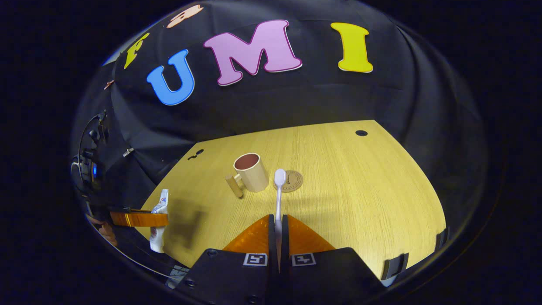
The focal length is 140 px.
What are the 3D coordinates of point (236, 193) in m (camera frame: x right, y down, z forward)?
(-0.095, 0.130, 0.365)

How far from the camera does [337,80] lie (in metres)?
0.473

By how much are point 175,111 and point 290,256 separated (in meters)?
0.866

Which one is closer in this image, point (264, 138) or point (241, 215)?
point (241, 215)

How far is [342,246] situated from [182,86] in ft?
2.894

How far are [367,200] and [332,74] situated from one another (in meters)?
0.541

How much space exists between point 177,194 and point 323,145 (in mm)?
629

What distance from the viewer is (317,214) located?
0.925 feet

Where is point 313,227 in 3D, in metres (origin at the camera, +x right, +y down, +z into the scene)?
(0.092, 0.185, 0.253)

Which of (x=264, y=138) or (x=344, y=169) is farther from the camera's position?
(x=264, y=138)

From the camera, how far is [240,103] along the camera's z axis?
60.9cm

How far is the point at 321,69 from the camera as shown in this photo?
449 millimetres

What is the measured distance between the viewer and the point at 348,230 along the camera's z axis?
219 millimetres

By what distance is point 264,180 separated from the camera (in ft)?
1.273

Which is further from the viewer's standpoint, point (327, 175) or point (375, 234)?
point (327, 175)

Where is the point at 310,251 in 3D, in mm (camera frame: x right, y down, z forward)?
(25, 71, 65)

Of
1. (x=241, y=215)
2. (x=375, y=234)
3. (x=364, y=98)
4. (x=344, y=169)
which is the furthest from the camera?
(x=364, y=98)

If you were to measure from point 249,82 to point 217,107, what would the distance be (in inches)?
8.58

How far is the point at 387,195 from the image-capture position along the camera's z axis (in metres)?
0.247

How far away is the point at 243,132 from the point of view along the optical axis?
2.473ft

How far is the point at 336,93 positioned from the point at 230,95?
47.7 cm

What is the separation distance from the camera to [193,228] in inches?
12.05

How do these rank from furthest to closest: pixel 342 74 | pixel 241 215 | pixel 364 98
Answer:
pixel 364 98 > pixel 342 74 > pixel 241 215
